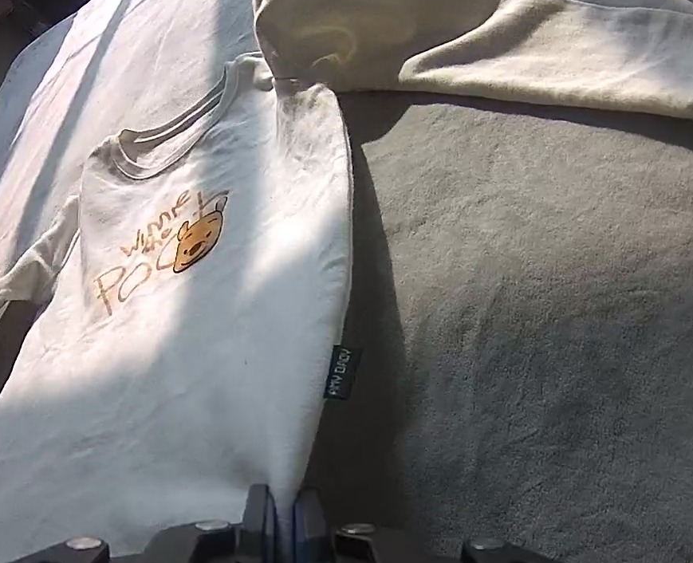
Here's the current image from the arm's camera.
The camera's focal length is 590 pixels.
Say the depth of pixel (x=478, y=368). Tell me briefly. 23.3 cm or so.
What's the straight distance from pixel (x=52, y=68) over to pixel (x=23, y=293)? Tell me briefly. ~101.0 cm
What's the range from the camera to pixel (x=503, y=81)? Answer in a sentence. The camera is 31.4 cm from pixel (x=503, y=81).
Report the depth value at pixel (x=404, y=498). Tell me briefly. 21.7 cm from the camera.
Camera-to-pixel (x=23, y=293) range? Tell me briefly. 50.7 cm from the camera.
